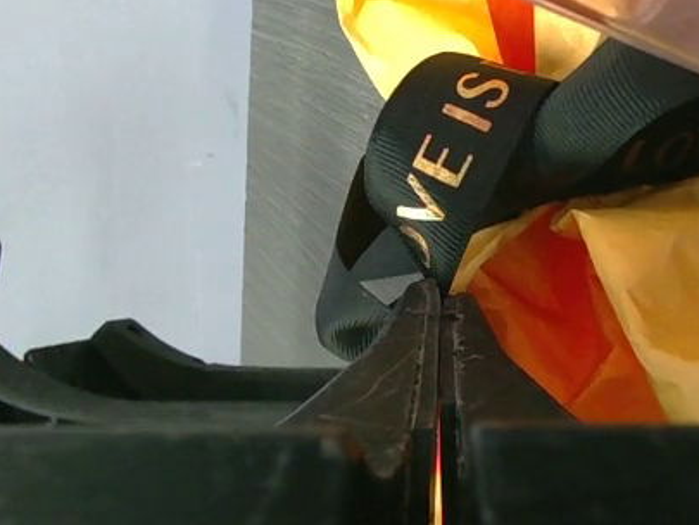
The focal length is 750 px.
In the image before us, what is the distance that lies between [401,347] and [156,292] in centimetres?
48.5

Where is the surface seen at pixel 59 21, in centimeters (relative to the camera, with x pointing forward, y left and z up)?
(47.4, 17.4, 14.7)

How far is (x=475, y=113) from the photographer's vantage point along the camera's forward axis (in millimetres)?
143

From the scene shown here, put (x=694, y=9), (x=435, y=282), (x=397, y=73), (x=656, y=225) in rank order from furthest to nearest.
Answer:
(x=397, y=73), (x=435, y=282), (x=656, y=225), (x=694, y=9)

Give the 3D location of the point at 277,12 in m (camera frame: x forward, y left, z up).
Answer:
(0.401, 0.038, 0.133)

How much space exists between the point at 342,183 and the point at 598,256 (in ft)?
0.790

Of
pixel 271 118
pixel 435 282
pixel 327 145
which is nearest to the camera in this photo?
pixel 435 282

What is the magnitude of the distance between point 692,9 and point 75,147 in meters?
0.474

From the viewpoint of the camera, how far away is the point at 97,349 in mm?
316

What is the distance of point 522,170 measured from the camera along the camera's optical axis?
0.140 metres

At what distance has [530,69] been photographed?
0.514ft

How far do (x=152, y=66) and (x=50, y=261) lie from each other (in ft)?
0.483

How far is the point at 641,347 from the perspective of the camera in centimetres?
10.7

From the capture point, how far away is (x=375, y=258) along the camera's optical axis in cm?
16.3

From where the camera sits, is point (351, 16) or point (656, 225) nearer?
point (656, 225)

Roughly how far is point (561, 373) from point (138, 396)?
207 mm

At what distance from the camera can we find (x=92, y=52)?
489 mm

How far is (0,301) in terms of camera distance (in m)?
0.524

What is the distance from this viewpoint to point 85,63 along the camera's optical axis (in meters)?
0.490

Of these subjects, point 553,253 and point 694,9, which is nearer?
point 694,9

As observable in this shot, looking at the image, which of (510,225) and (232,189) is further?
(232,189)

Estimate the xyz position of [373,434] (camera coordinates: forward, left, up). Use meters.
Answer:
(0.080, -0.003, -0.018)

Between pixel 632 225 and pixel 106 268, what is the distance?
0.477 m
